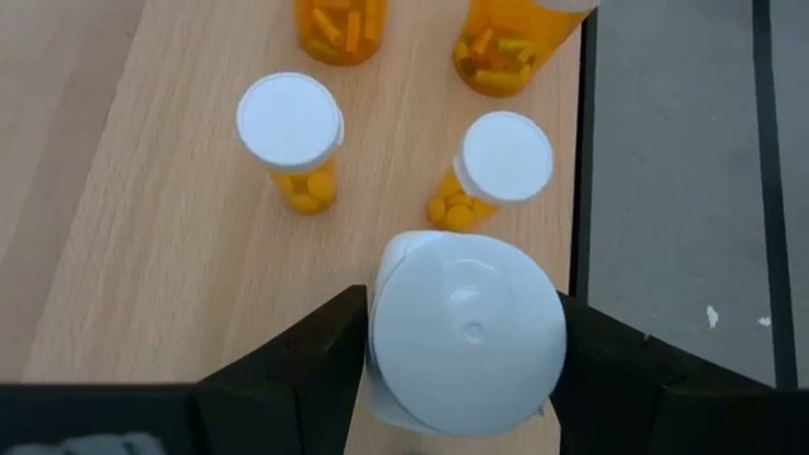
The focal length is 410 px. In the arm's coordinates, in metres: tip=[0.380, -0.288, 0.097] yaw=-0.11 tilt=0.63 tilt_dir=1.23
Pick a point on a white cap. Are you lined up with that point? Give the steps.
White cap: at (291, 127)
Going straight down, the gripper lands at: (445, 298)
Offset right in the picture ≈ -0.042 m
Offset up in the picture ≈ 0.043 m
Picture right, in the arm's axes = (cos(yaw), sin(yaw)) = (cos(-0.11), sin(-0.11)) = (0.994, -0.110)
Picture up, in the arm's axes = (-sin(yaw), cos(yaw)) = (0.110, 0.994)
Move = offset right × picture right + offset up × picture up = -0.042 × (0.994, -0.110) + 0.043 × (0.110, 0.994) = (-0.037, 0.047) m
Goal = tip + move = (0.380, -0.288) + (-0.037, 0.047) = (0.343, -0.241) m
Length of the move = √((-0.037)² + 0.047²) = 0.060 m
Lined up (within 0.02 m)? 0.060 ≥ 0.02, so no
